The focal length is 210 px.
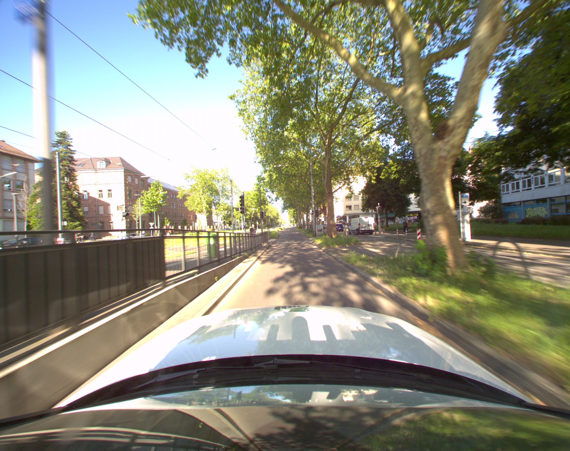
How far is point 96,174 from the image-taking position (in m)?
50.7

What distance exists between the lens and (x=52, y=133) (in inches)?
83.5

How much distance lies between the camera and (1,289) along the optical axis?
1.57 meters

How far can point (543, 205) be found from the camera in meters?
30.8

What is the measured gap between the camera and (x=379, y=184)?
3416 cm

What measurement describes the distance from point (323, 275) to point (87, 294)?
214 inches

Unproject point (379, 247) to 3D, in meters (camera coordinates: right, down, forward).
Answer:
(5.43, 1.36, 12.80)

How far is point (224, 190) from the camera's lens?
262ft

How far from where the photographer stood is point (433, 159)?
4.58m

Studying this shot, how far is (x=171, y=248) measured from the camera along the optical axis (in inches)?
153

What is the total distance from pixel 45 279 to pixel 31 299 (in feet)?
0.54

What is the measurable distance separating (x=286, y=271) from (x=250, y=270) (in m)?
1.27

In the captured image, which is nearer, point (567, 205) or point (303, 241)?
point (303, 241)

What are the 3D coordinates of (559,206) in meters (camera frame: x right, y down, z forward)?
(37.33, -2.36, 29.41)

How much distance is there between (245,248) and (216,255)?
430cm

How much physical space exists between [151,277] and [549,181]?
4698 centimetres

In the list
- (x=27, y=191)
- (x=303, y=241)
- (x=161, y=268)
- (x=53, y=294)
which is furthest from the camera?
(x=27, y=191)

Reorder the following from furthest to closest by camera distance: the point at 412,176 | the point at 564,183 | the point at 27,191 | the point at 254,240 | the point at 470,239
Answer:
the point at 27,191 → the point at 564,183 → the point at 412,176 → the point at 470,239 → the point at 254,240

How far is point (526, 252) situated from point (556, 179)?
3361 centimetres

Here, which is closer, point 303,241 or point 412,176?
point 303,241

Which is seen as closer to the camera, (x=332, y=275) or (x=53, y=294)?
(x=53, y=294)

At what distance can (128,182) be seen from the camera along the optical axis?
5229cm

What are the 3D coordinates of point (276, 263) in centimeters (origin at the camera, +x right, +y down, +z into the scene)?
(-52, 162, 906)
